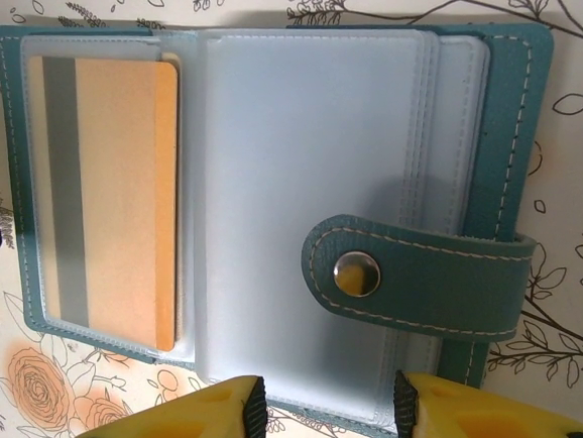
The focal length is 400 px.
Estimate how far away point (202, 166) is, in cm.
10.5
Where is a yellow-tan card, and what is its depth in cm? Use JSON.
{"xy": [102, 113], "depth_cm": 11.2}
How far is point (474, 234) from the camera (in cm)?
8.7
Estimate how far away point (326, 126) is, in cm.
9.2
